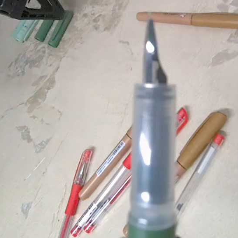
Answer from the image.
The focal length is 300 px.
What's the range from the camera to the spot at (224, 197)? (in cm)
25.0 cm.
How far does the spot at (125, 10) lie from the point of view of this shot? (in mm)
388 mm.
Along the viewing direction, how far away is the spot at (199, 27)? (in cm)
31.5 cm.
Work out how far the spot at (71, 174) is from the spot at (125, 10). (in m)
0.208 m.
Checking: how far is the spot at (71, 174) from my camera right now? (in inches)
13.9 in.
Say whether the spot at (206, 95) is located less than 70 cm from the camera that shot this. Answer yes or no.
Yes.
